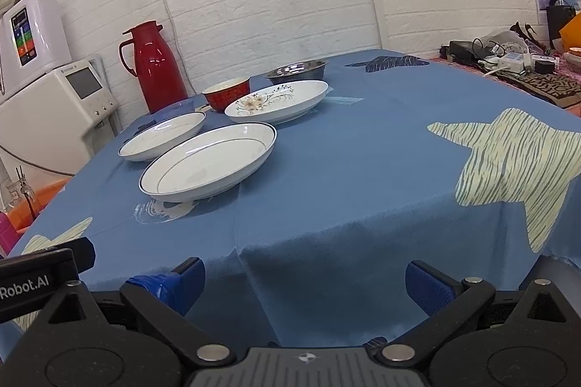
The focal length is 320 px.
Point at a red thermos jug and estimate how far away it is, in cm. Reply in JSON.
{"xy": [159, 74], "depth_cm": 86.4}
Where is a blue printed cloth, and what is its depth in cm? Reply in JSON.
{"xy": [451, 170], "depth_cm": 27.8}
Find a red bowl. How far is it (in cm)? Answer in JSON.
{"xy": [220, 95], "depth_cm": 61.3}
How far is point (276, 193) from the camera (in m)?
0.310
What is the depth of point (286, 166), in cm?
35.7
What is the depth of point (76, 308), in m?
0.068
